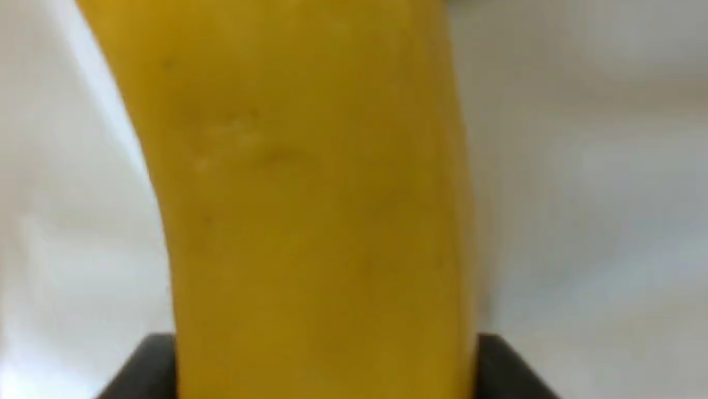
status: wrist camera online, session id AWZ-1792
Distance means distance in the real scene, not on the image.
**Question:** Now find how far the spot at [433, 293] is from the spot at [572, 134]. A rough figure will do.
**Answer:** about 14 cm

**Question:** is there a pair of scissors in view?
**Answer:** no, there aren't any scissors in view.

**Question:** is the spot at [572, 134] nearer to camera compared to the banana seen at [298, 131]
(yes/no)
**Answer:** no

**Question:** how far away is the spot at [578, 150] from the camera in this shot
A rough figure will do.
**Answer:** about 22 cm

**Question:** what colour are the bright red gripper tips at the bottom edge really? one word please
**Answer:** black

**Question:** The banana seen at [298, 131] from the spot at [403, 163], distance? A rough figure will do.
**Answer:** about 1 cm

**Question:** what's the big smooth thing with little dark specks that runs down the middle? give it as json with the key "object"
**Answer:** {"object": "banana"}

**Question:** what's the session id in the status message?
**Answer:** it's AWZ-1792

